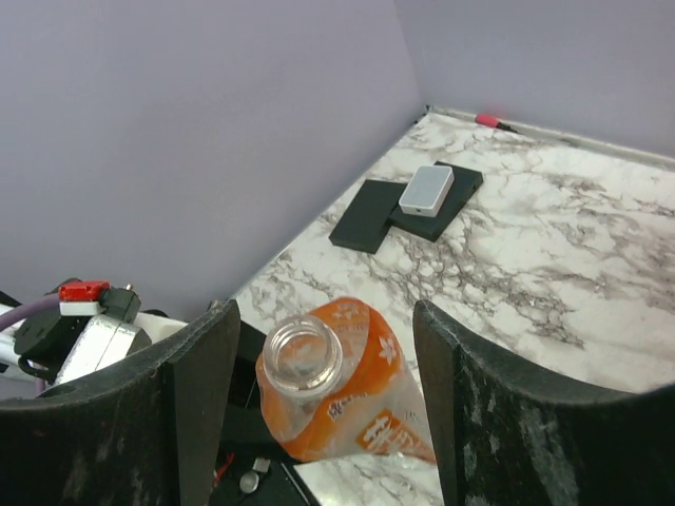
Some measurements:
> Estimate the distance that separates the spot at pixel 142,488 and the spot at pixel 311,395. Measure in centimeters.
Estimated: 9.0 centimeters.
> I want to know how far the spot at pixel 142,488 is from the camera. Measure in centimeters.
Approximately 7.8 centimeters.
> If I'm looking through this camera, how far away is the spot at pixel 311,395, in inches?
I'd say 6.4 inches.
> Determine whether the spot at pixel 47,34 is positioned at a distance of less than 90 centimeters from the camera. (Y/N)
Y
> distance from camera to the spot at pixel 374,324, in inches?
Estimated at 7.1 inches.
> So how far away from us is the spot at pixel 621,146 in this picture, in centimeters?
I'd estimate 69.7 centimeters.
